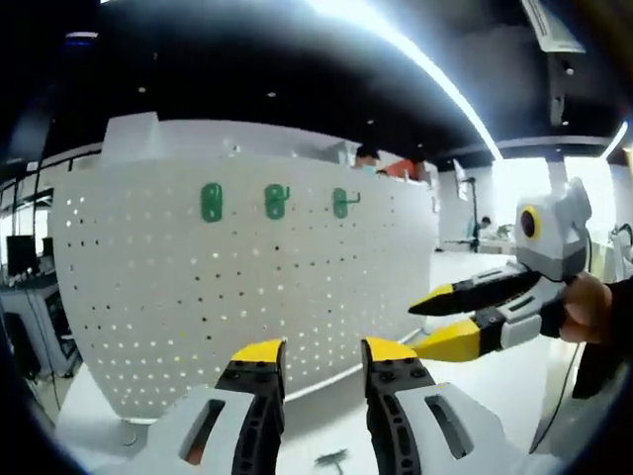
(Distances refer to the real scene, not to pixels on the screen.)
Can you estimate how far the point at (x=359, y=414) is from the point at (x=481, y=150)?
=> 211.8 in
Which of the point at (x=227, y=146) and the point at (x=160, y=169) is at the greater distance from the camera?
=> the point at (x=227, y=146)
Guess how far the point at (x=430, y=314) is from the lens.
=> 6.9 in
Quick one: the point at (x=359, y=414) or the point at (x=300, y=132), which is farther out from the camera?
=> the point at (x=300, y=132)
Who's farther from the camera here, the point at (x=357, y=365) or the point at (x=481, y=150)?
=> the point at (x=481, y=150)
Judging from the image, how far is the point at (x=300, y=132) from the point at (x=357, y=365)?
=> 123.3 in
